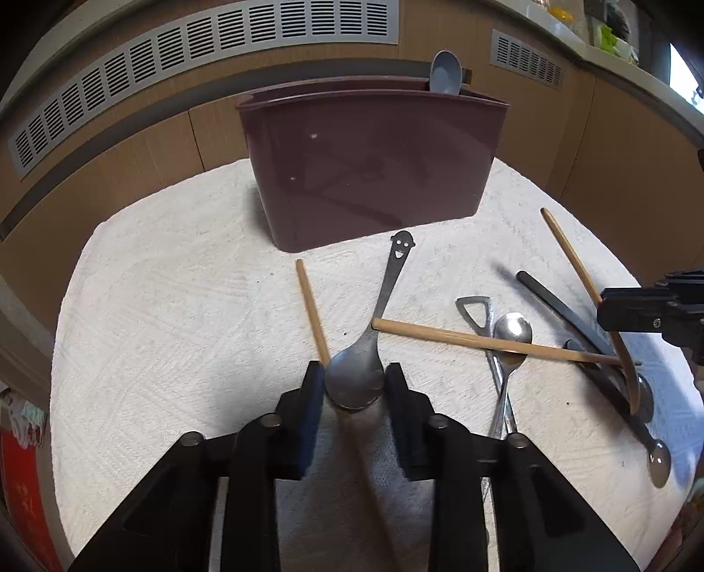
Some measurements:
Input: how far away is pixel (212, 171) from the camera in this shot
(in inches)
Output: 11.5
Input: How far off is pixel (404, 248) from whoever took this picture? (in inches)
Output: 7.4
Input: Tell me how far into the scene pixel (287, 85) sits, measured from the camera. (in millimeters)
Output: 155
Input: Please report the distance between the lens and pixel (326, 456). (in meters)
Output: 0.105
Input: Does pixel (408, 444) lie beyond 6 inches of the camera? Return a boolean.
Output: False
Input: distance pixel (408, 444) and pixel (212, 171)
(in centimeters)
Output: 36.3
